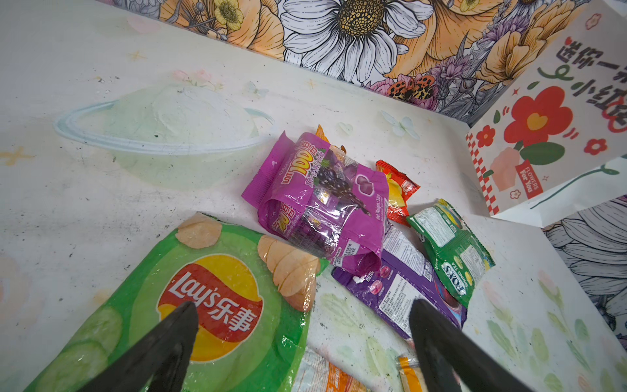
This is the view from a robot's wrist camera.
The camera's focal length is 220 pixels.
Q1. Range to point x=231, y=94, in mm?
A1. Looks like 386 mm.

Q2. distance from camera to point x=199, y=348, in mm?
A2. Roughly 162 mm.

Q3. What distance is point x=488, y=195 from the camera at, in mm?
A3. About 433 mm from the camera.

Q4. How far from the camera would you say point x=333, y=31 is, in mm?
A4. Close to 507 mm.

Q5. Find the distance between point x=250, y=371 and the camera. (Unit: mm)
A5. Close to 161 mm.

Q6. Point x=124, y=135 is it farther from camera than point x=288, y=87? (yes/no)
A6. no

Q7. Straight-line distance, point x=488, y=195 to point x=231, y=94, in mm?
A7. Roughly 518 mm.

